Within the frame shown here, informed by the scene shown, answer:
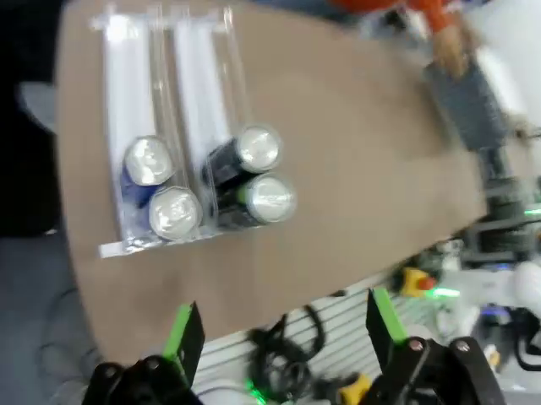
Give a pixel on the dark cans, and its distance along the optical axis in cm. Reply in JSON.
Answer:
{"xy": [268, 200], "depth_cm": 32.8}

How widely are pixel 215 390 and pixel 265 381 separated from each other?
0.342ft

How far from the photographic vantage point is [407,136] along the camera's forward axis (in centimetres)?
72.8

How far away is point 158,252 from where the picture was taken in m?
0.405

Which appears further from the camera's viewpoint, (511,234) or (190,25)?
(511,234)

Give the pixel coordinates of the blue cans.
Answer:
(161, 186)

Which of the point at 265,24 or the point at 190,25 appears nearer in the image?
the point at 190,25

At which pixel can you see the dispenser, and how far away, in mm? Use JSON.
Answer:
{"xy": [128, 84], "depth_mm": 405}

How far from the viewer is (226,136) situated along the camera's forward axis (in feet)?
1.555

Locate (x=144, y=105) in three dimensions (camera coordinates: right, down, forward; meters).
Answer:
(-0.188, -0.153, 0.416)

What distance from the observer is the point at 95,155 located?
14.81 inches

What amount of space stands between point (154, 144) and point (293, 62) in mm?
413

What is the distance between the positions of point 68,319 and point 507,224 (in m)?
2.950

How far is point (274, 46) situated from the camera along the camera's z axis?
0.559 metres

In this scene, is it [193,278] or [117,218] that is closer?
[117,218]

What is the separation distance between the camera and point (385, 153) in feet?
2.203

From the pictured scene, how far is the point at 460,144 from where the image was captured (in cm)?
89.2

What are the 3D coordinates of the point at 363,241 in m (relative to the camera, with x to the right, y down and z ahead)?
(0.186, 0.069, 0.595)

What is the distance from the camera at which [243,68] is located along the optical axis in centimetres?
51.6

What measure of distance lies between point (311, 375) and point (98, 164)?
613 mm
